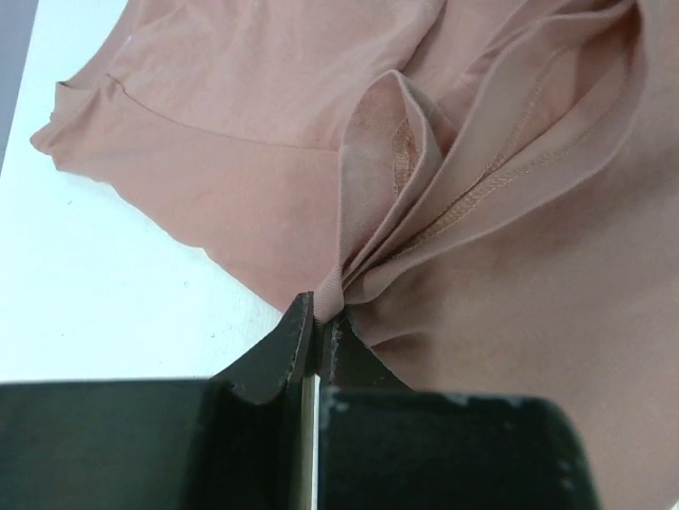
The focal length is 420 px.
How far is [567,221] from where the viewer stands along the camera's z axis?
6.45 inches

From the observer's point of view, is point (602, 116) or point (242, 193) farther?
point (242, 193)

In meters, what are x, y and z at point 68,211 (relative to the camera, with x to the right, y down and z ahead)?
(-0.207, -0.037, 0.317)

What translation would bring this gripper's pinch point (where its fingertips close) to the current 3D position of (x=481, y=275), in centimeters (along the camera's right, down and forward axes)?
(6.4, -1.1, 2.2)

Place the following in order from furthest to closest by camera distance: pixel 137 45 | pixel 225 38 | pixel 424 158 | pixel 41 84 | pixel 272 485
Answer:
pixel 41 84
pixel 137 45
pixel 225 38
pixel 424 158
pixel 272 485

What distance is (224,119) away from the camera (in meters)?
0.253

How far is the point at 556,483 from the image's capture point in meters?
0.029

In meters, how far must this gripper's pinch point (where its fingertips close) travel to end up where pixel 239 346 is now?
0.120

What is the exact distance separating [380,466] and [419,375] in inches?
6.36

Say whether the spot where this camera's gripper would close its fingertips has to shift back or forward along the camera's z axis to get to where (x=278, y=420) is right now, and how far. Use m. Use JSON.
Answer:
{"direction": "back", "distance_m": 0.100}

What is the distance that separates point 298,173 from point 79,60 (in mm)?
246

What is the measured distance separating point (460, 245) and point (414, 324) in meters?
0.038

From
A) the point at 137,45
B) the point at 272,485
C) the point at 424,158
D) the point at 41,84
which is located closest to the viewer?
the point at 272,485

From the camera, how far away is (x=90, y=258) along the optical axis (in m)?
0.303

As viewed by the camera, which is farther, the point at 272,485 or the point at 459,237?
the point at 459,237

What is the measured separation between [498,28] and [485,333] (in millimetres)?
147

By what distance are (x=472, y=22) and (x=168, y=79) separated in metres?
0.197

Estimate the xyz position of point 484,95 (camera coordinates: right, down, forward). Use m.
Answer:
(0.055, -0.062, 0.156)

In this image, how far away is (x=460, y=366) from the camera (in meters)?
0.178

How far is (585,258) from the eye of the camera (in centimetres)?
16.4

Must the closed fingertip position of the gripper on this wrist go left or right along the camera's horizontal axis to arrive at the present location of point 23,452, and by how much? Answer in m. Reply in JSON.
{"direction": "left", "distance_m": 0.018}

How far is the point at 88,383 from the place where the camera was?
34mm

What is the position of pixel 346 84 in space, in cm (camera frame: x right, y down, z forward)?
(0.5, -9.1, 21.7)

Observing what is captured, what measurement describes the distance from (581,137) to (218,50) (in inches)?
8.73

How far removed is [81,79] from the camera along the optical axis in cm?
32.3

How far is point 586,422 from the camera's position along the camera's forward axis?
0.532 ft

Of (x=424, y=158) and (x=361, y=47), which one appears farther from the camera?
(x=361, y=47)
